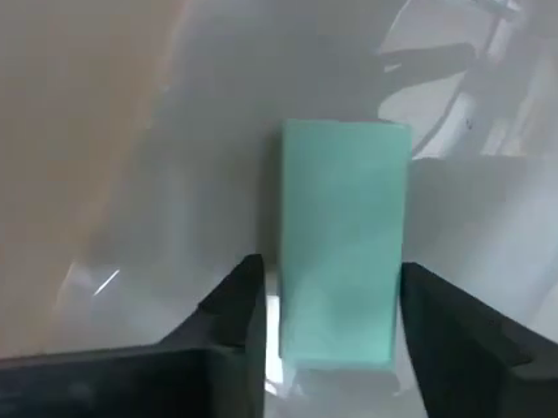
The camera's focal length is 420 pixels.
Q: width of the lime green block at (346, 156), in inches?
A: Best guess: 1.1 in.
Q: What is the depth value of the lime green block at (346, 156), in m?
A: Maybe 0.098 m.
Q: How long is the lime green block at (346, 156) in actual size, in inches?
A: 2.4 in end to end.
